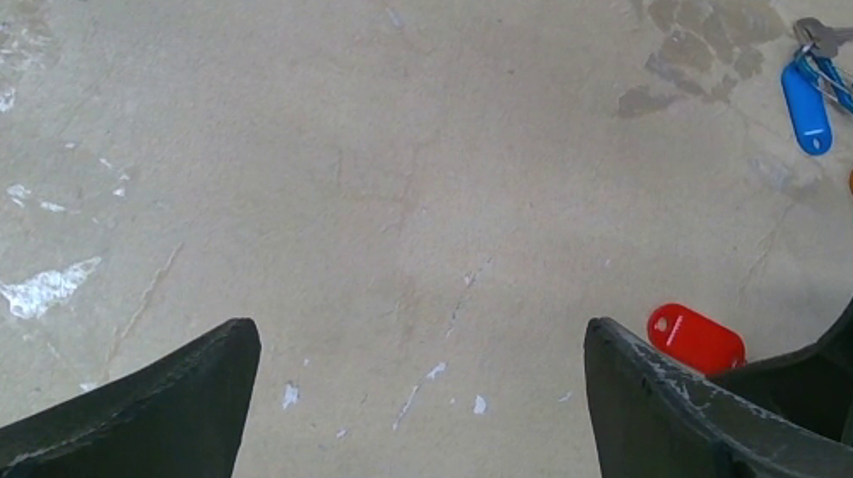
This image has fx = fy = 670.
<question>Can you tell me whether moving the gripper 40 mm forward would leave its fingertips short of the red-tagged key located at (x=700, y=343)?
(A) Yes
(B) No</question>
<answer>A</answer>
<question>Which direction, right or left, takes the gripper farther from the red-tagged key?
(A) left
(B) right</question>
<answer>A</answer>
